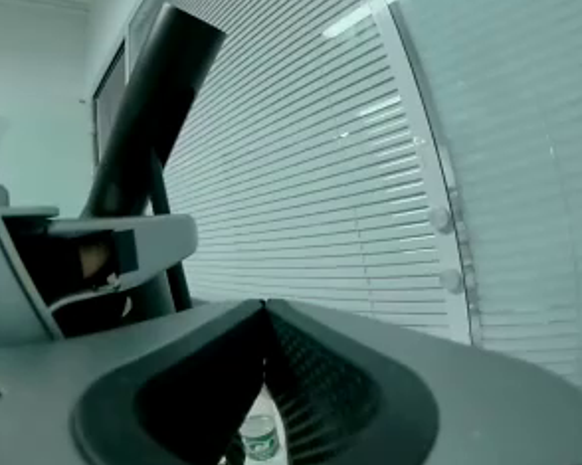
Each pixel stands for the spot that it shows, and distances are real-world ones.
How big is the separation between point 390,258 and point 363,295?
3.87 inches

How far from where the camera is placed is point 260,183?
71.8 cm

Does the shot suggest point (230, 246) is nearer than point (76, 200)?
Yes

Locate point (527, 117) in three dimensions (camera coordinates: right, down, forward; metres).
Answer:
(0.332, -0.140, 0.335)

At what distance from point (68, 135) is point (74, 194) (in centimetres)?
45.7

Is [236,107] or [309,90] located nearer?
[309,90]

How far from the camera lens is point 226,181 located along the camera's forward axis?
807mm

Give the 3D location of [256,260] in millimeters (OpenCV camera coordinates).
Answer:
(-87, 72, 771)

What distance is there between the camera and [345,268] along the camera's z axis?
59.7 centimetres

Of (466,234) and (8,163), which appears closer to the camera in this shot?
(466,234)

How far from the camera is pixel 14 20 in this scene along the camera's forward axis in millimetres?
1419

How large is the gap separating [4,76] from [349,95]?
2537mm

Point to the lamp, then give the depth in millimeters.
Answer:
(151, 115), 163 millimeters

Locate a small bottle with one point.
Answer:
[260,442]

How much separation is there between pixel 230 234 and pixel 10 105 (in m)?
2.122

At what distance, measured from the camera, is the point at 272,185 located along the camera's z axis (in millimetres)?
690

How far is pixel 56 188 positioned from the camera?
5.751 feet

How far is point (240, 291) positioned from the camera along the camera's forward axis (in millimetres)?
840

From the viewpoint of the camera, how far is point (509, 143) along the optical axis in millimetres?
360
